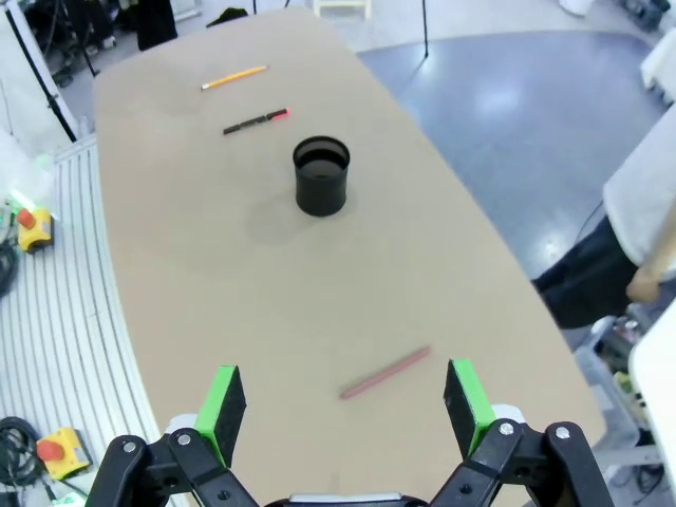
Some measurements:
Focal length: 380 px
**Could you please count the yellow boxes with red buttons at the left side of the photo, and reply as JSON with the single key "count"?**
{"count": 2}

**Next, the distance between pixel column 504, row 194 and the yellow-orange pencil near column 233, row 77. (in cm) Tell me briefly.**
Estimated: 151.0 cm.

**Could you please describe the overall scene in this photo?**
A robot's gripper reaches over a tan tabletop that holds a few thin writing tools and a dark, open-topped container. Around the table is a workspace with a shiny floor, cables and equipment, and part of a person can be seen on the right.

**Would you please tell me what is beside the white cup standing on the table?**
The cup on the table is actually black rather than white, and a dark marker with a pinkish-red end lies near it.

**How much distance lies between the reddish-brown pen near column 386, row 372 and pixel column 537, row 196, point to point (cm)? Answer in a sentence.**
I'd say 171.7 cm.

